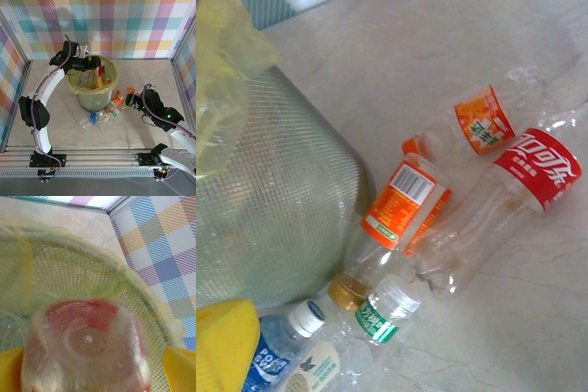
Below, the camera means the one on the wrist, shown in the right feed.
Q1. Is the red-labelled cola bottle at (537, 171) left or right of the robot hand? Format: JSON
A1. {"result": "right"}

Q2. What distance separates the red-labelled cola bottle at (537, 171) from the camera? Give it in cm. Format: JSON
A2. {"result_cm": 27}

